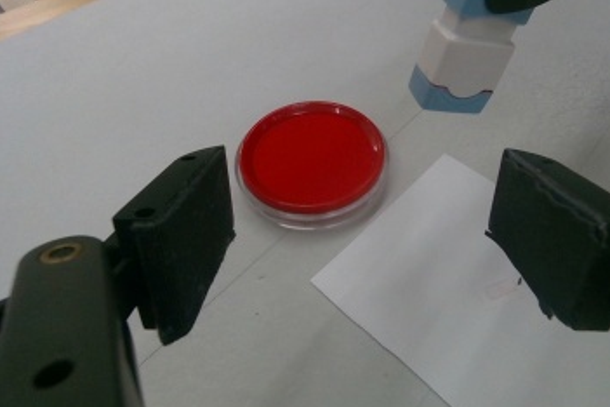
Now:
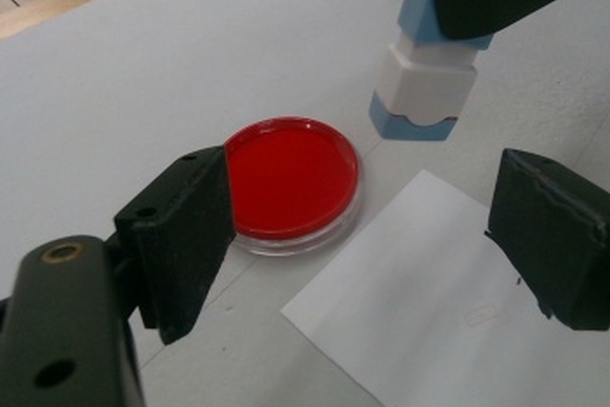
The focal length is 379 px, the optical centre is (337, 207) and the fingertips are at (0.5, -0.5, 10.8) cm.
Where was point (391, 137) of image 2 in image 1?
[431, 108]
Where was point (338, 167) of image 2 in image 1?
[364, 149]
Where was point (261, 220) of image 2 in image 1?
[292, 195]
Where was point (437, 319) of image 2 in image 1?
[457, 292]
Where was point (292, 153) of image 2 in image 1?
[320, 135]
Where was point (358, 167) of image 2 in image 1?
[384, 150]
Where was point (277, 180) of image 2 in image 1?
[306, 159]
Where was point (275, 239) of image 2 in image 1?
[305, 213]
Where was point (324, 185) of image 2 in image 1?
[351, 164]
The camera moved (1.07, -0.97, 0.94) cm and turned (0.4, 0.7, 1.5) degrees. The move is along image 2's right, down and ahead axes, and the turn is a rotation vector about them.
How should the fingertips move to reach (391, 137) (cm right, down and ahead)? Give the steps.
Same point in image 1: (431, 108)
Lens distortion: small
With the camera's turn undone = (431, 108) rotated by (-0.4, -0.7, -1.5) degrees = (423, 109)
Parallax in x = 423 - 391 = 32 px
Pixels from centre = 423 - 337 = 86 px
Depth = (focal length * move right - pixels from centre * move ahead) / parallax = (379 * 1.07 - 86 * 0.94) / 32 = (405.53 - 80.84) / 32 = 324.69 / 32 = 10.1 cm
Right of the camera = (x - centre x) * depth / focal length = (391 - 337) * 10.1 / 379 = 1.4 cm
Down from the camera = (y - centre y) * depth / focal length = (137 - 207) * 10.1 / 379 = -1.9 cm
Offset = (right, down, depth) - fingertips = (1.4, -1.9, 10.1) - (0.5, -0.5, 10.8) = (0.9, -1.4, -0.7) cm
Between the fingers? maybe
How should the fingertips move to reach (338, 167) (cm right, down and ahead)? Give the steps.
Same point in image 1: (364, 149)
Lens distortion: small
With the camera's turn undone = (364, 149) rotated by (-0.4, -0.7, -1.5) degrees = (358, 151)
Parallax in x = 358 - 338 = 20 px
Pixels from centre = 358 - 337 = 21 px
Depth = (focal length * move right - pixels from centre * move ahead) / parallax = (379 * 1.07 - 21 * 0.94) / 20 = (405.53 - 19.74) / 20 = 385.79 / 20 = 19.3 cm
Right of the camera = (x - centre x) * depth / focal length = (338 - 337) * 19.3 / 379 = 0.1 cm
Down from the camera = (y - centre y) * depth / focal length = (167 - 207) * 19.3 / 379 = -2.0 cm
Offset = (right, down, depth) - fingertips = (0.1, -2.0, 19.3) - (0.5, -0.5, 10.8) = (-0.4, -1.5, 8.5) cm
Between the fingers? no
